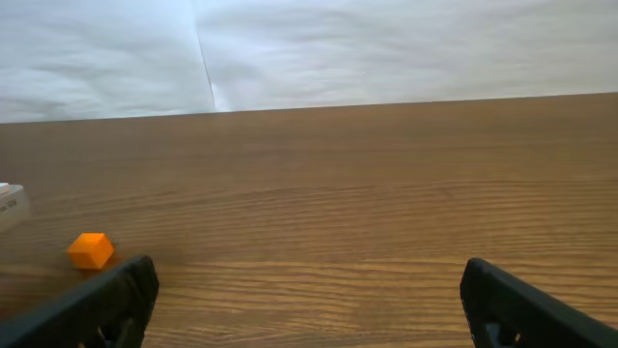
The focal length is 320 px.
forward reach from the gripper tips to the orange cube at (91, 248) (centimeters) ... 17.2
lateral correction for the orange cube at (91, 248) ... left
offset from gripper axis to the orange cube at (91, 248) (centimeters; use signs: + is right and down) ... -22.7, 14.4
